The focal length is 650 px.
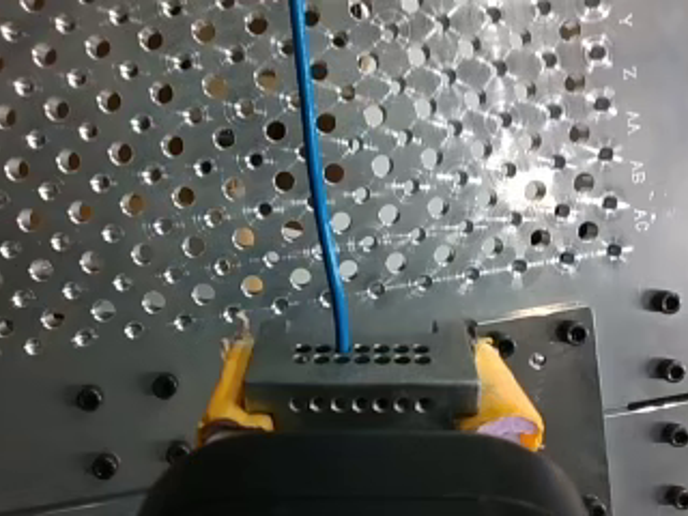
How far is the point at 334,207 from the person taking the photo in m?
0.261

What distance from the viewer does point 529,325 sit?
0.268 meters

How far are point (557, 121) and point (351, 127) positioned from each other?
83 mm

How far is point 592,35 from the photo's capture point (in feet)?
0.846

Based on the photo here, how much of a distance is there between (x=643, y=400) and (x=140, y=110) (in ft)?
0.800

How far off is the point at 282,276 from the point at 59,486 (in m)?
0.129

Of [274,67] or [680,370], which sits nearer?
[274,67]

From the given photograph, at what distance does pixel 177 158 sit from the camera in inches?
10.05

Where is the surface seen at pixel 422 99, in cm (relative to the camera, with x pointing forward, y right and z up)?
(25.7, 3.1, 6.2)

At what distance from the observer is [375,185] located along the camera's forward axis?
261mm

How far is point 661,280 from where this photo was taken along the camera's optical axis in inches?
10.75

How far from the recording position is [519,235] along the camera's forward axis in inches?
10.51

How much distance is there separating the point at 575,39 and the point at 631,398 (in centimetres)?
15.2

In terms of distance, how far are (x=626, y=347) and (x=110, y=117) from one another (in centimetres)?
23.1

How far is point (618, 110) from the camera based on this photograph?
0.262 meters

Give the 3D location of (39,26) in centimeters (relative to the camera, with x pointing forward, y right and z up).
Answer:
(24.6, -11.3, 8.6)

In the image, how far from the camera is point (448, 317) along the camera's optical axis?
0.270 m

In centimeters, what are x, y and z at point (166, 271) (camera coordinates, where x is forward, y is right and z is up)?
(26.1, -7.1, -0.6)
